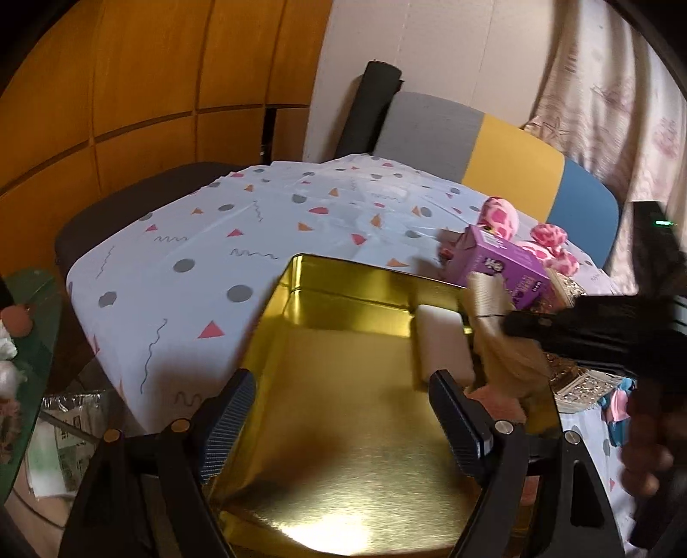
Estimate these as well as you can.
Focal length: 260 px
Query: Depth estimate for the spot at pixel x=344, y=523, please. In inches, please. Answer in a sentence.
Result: From where the picture was taken, the spot at pixel x=344, y=523 is about 5 in away.
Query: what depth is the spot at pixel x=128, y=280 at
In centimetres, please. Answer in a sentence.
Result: The z-distance from the camera to the spot at pixel x=128, y=280 is 27 cm.
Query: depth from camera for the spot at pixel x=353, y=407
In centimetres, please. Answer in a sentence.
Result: The spot at pixel x=353, y=407 is at a depth of 21 cm.
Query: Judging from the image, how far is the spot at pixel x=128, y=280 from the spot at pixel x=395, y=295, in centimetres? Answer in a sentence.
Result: The 3D distance between the spot at pixel x=128, y=280 and the spot at pixel x=395, y=295 comes to 35 cm.
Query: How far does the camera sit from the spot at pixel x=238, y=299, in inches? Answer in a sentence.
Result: Measured from the camera, the spot at pixel x=238, y=299 is 11 in away.
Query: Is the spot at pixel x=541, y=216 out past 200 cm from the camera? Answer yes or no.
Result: no
